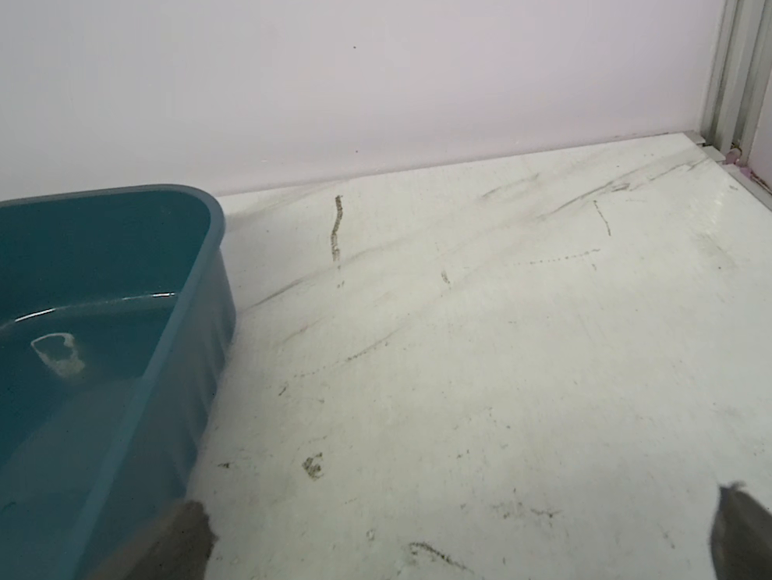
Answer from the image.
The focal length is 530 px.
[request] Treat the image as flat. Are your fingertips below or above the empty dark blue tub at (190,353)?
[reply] The fingertips appear below the empty dark blue tub at (190,353) in the image.
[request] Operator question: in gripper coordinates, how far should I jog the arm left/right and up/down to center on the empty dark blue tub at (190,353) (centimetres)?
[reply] Go 9.8 cm to the left and 4.6 cm down.
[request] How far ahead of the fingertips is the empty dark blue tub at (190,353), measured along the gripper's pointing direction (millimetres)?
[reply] Around 98 mm forward.
